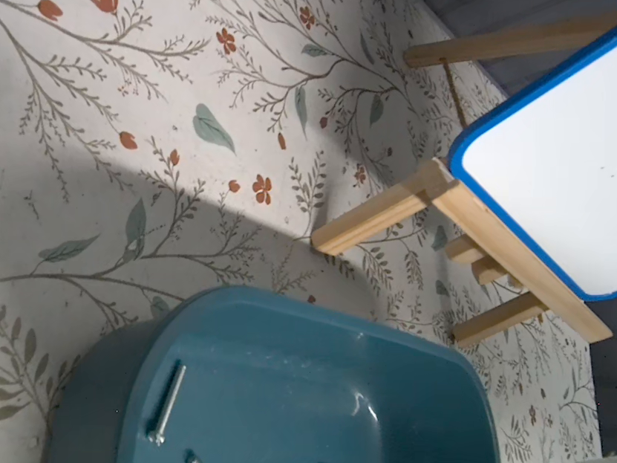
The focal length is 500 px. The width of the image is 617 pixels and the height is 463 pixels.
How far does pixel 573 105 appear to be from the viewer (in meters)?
0.26

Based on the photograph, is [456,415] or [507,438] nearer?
[456,415]

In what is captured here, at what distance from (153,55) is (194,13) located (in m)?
0.04

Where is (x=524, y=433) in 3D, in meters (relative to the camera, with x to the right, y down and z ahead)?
(0.177, 0.167, 0.525)

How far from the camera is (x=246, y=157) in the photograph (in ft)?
0.90

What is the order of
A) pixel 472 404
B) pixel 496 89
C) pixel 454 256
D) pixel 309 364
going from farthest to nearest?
pixel 496 89 > pixel 454 256 > pixel 472 404 > pixel 309 364

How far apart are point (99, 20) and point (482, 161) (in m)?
0.19

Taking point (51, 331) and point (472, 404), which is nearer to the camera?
point (51, 331)

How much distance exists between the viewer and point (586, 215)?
325mm

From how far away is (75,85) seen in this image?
19.1 centimetres

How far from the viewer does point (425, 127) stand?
1.520 feet

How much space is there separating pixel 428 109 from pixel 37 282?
378mm

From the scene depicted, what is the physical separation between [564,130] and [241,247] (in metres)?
0.15

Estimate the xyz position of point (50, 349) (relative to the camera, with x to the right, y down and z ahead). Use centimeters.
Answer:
(-9.4, 4.1, 16.7)

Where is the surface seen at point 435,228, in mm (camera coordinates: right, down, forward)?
(90, -2, 444)

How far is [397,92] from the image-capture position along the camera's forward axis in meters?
0.43

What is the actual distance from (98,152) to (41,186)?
32 mm

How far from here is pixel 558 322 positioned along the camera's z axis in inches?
25.81

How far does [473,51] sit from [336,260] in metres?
0.20

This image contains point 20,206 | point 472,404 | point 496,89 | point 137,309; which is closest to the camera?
point 20,206

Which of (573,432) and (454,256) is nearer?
(454,256)

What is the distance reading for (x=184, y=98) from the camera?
0.24 meters

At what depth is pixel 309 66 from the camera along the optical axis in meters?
0.34
